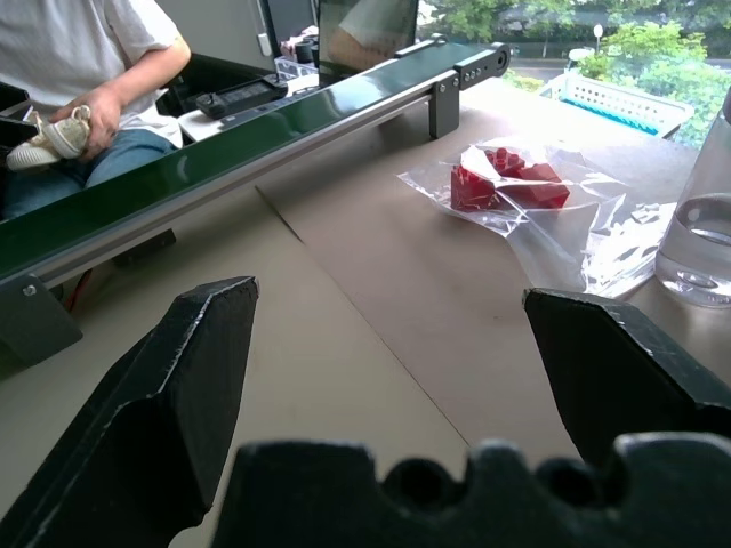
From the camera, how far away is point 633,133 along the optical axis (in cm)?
46.1

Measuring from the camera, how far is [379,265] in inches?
14.07

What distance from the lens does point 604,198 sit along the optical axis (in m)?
0.374

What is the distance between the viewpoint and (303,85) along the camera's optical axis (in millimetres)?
948

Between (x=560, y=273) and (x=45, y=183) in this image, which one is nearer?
(x=560, y=273)

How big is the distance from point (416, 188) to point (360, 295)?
15.3 centimetres

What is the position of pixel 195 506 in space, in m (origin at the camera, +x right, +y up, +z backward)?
(-0.024, -0.034, -0.066)

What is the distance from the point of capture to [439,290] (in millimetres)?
323

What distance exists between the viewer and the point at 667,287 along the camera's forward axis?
290 millimetres

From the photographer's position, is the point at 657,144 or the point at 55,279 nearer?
the point at 55,279

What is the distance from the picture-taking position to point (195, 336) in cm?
6.7

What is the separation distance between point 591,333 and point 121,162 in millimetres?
870

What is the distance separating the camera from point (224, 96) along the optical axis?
0.889 m

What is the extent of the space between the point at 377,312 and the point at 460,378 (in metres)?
0.079

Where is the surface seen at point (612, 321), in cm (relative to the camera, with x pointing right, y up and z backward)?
(4.0, -0.7, -7.1)

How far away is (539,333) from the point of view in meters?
0.097

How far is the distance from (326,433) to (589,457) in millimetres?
188

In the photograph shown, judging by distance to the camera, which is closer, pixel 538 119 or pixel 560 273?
pixel 560 273

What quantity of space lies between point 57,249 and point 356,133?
0.271m

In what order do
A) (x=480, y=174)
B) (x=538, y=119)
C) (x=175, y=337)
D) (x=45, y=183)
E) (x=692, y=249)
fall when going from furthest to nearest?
(x=45, y=183)
(x=538, y=119)
(x=480, y=174)
(x=692, y=249)
(x=175, y=337)

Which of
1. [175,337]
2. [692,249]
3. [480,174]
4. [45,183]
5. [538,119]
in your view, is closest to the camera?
[175,337]

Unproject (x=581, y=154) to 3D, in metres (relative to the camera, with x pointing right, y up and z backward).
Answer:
(0.216, 0.119, -0.439)

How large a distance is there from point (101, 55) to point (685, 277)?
105.0 cm
